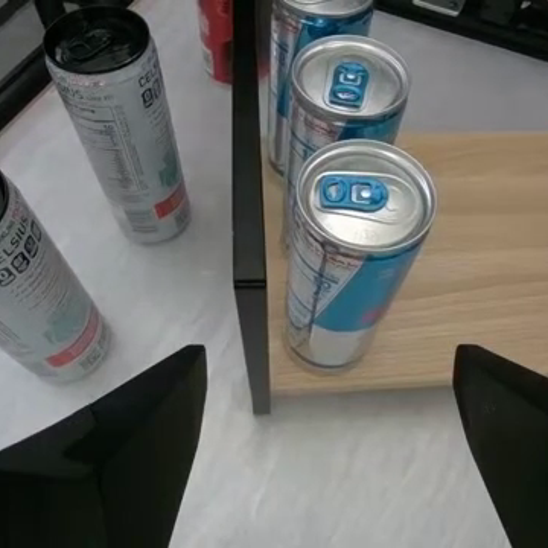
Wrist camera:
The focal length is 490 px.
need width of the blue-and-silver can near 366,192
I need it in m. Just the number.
0.048
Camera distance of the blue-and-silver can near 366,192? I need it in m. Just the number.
0.182
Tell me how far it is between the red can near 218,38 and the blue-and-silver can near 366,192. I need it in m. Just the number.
0.306
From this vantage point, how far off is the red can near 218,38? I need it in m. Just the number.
0.420
